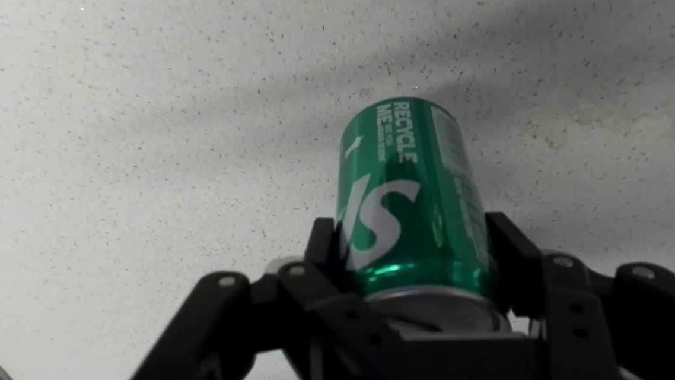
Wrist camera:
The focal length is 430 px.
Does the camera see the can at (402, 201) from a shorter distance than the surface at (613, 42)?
yep
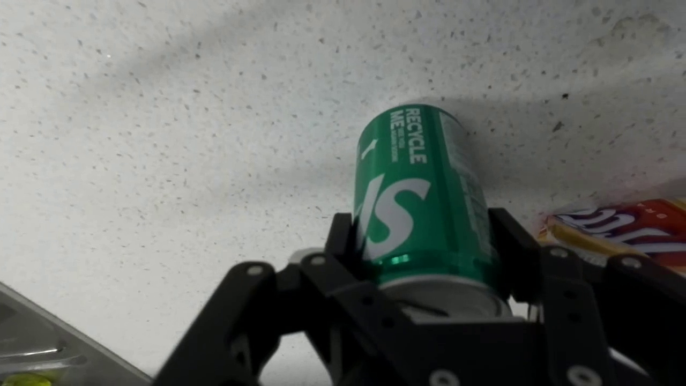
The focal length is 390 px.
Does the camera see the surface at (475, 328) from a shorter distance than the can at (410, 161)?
yep
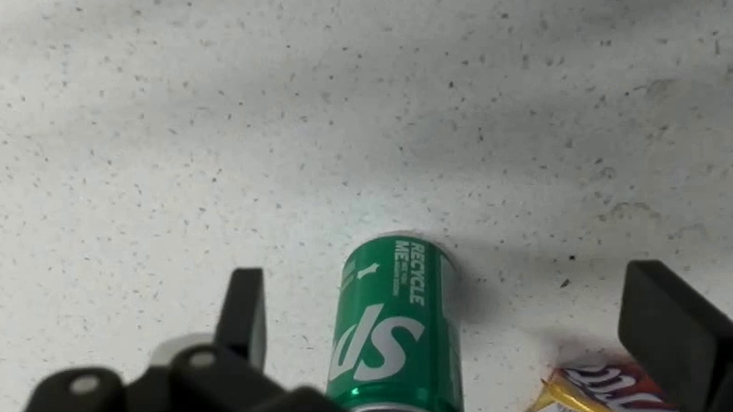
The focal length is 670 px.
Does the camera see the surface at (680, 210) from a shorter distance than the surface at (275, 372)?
yep
